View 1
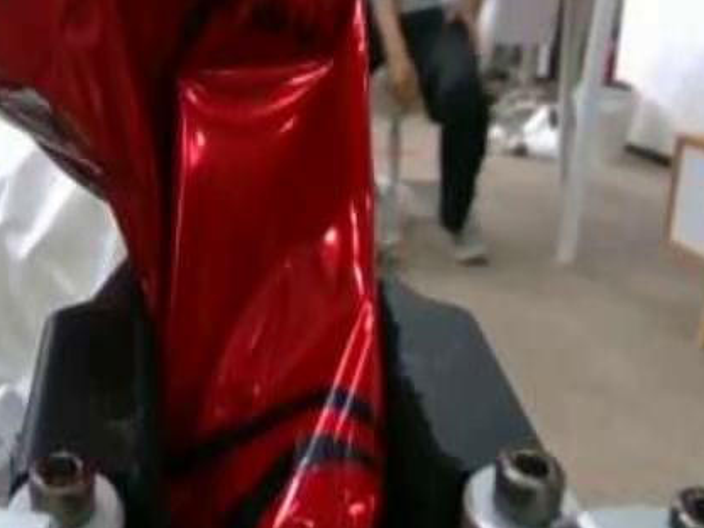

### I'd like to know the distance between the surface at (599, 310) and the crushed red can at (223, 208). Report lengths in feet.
The crushed red can at (223, 208) lies at a distance from the surface at (599, 310) of about 7.8 feet.

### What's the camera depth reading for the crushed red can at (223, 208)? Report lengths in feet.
The camera sees the crushed red can at (223, 208) at a depth of 0.3 feet.

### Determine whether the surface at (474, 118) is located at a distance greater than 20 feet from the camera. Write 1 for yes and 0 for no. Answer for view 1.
0

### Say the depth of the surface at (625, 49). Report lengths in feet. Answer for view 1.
The distance from the camera to the surface at (625, 49) is 15.6 feet.

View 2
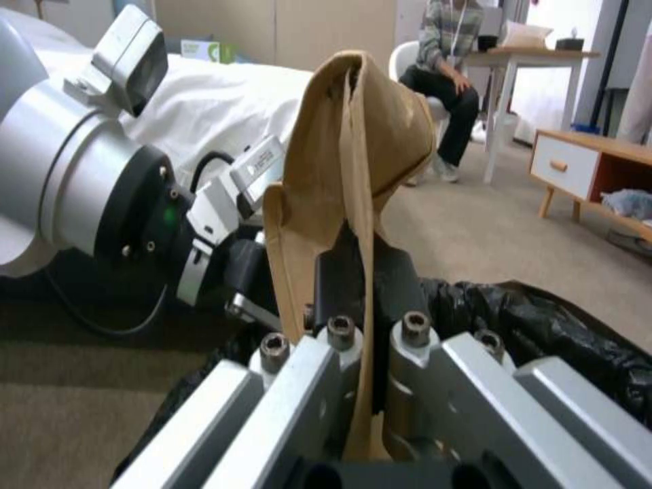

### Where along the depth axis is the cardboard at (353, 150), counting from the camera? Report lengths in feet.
The depth at the cardboard at (353, 150) is 0.4 feet.

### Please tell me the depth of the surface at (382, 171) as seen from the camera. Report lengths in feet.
From the viewpoint of this photo, the surface at (382, 171) is 0.4 feet away.

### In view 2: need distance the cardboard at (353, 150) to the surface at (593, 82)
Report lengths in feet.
Straight-line distance, the cardboard at (353, 150) to the surface at (593, 82): 14.1 feet.

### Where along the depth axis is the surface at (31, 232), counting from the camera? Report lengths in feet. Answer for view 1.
Along the camera's viewing axis, the surface at (31, 232) is 1.9 feet out.

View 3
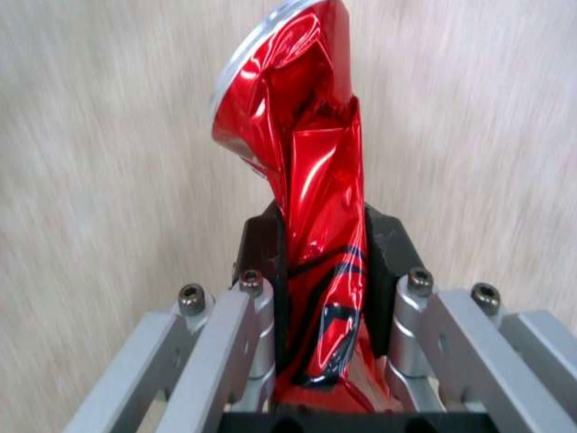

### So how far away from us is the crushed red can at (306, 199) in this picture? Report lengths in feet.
In this image, the depth of the crushed red can at (306, 199) is roughly 0.3 feet.

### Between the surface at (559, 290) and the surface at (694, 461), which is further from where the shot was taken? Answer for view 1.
As for the surface at (694, 461) and the surface at (559, 290), the farther away is the surface at (559, 290).

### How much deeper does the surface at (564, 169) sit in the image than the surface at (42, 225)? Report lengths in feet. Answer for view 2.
Relative to the surface at (42, 225), the surface at (564, 169) is further back by 5.3 feet.

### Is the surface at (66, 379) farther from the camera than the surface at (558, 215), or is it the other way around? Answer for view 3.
Of the surface at (66, 379) and the surface at (558, 215), the one with the larger depth is the surface at (558, 215).

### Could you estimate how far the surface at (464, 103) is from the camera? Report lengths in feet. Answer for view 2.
Relative to the camera, the surface at (464, 103) sits at a depth of 7.6 feet.

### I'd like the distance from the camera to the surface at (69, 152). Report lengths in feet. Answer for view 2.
The estimated depth of the surface at (69, 152) from the camera is 0.7 feet.

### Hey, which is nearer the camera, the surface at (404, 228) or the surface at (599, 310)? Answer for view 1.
Between the surface at (599, 310) and the surface at (404, 228), the nearer to the camera turns out to be the surface at (599, 310).

